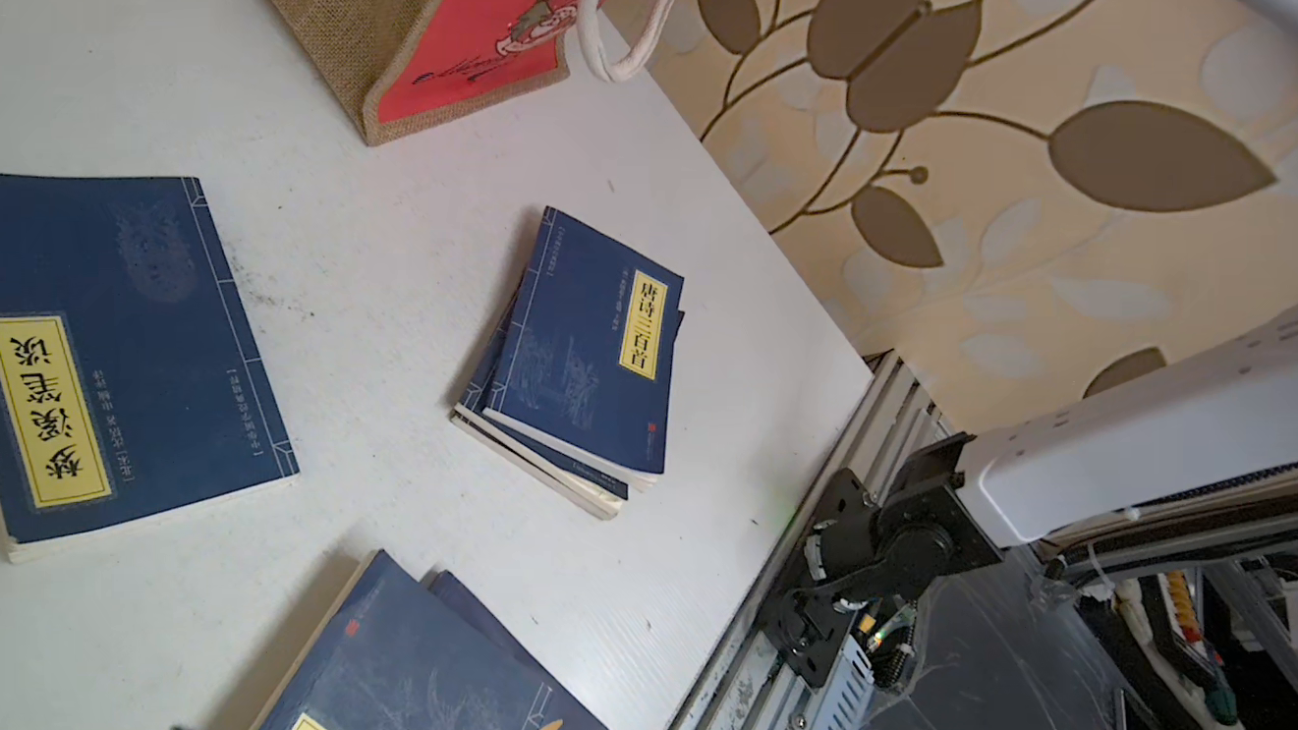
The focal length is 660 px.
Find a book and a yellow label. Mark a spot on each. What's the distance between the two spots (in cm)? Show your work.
Book: pixel (132, 424), depth ≈ 32.7 cm
Yellow label: pixel (66, 470), depth ≈ 30.3 cm
Offset across the image ≈ 2.4 cm
Depth offset = 32.7 - 30.3 = 2.4 cm
Distance = √(offset across the image² + depth offset²) = √(2.4² + 2.4²) = 3.4 cm
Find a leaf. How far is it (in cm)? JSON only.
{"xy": [1140, 154], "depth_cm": 55.3}
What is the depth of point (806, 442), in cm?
60.7
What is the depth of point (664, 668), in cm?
44.2
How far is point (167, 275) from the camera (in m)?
0.365
